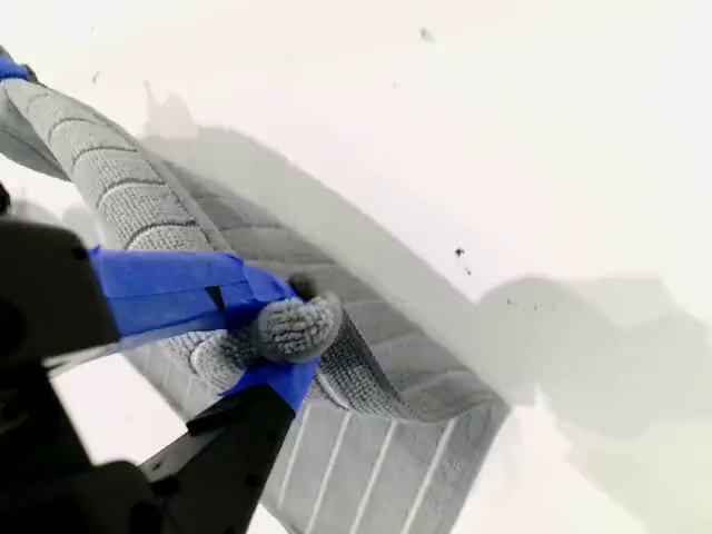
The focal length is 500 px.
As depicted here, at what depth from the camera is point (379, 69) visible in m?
0.207

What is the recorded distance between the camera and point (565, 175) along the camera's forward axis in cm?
17.7

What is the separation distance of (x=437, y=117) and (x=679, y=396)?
130mm

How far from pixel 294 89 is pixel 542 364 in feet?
0.515

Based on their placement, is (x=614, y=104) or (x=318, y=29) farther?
(x=318, y=29)

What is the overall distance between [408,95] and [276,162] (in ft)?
0.231

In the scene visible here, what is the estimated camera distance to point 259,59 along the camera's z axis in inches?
9.25

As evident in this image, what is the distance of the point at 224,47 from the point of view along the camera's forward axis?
24.3 cm

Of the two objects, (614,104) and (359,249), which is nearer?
(614,104)

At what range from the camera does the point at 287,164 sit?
0.761ft

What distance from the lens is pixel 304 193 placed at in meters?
0.229

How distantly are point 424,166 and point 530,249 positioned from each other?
0.053 metres

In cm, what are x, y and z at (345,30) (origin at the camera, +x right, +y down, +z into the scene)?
(-0.6, -9.8, 21.1)

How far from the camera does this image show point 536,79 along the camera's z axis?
17.6 cm

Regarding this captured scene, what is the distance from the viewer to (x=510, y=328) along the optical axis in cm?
19.5

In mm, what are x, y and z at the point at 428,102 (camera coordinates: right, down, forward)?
(27, -64, 198)

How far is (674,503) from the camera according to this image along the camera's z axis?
171 millimetres

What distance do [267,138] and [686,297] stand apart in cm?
18.0

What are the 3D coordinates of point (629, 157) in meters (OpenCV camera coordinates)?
(0.088, -0.036, 0.166)
